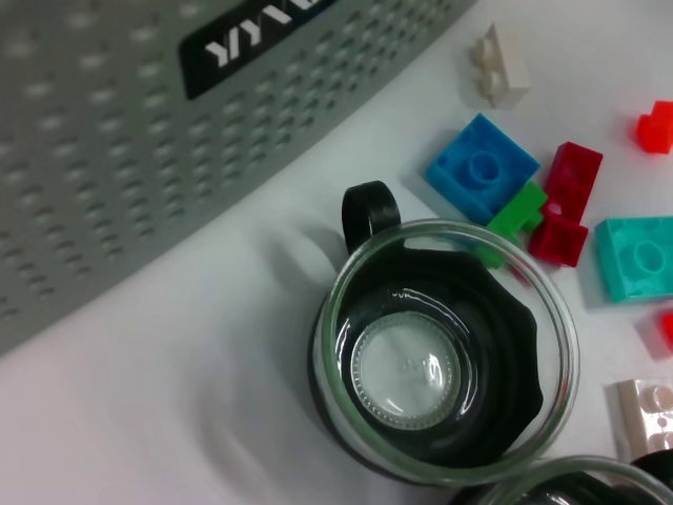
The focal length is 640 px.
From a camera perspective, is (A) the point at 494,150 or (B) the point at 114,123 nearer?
(B) the point at 114,123

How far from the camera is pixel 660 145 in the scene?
267 mm

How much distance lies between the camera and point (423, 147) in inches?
9.97

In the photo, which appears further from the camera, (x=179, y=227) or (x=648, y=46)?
(x=648, y=46)

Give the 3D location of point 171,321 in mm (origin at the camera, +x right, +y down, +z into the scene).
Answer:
(-52, 22, 214)

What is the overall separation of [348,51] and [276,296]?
0.282 feet

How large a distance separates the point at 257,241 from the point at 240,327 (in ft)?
0.105

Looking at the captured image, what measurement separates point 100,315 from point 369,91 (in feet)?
0.398

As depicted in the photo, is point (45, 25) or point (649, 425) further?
point (649, 425)

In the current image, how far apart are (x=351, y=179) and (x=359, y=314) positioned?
0.063 meters

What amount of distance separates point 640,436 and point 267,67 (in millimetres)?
178

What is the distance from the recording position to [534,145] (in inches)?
10.33

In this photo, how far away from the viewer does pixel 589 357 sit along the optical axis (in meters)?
0.236

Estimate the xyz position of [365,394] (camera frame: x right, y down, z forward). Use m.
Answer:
(0.011, 0.043, 0.203)

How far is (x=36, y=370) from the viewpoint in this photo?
202mm

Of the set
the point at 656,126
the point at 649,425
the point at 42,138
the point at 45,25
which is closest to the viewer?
the point at 45,25

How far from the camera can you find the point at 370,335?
0.680 feet

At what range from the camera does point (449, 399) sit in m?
0.204

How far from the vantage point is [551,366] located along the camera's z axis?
0.193m

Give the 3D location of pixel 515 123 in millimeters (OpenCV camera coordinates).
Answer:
(76, -55, 264)

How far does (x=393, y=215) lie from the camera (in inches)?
7.52

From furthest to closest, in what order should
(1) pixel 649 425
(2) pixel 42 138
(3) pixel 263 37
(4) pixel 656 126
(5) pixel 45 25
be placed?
1. (4) pixel 656 126
2. (1) pixel 649 425
3. (3) pixel 263 37
4. (2) pixel 42 138
5. (5) pixel 45 25

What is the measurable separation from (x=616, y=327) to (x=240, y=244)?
14.3cm
